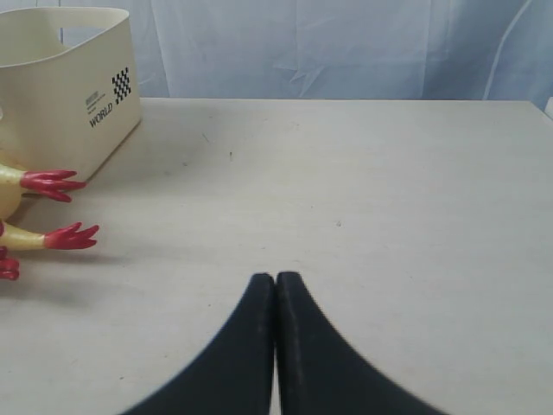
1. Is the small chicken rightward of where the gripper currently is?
No
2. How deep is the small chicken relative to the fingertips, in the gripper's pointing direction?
21.7 centimetres
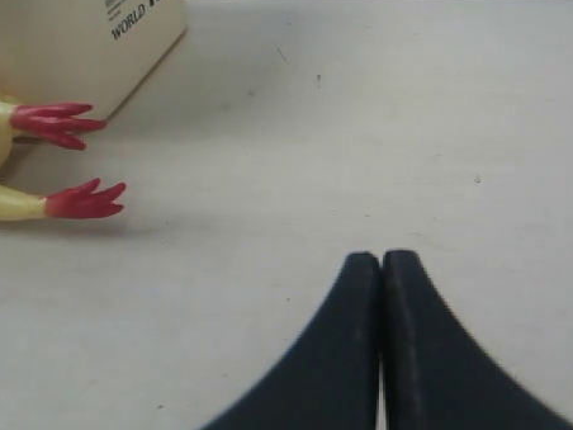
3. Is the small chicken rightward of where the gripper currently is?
No
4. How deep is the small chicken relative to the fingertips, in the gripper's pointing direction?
22.8 centimetres
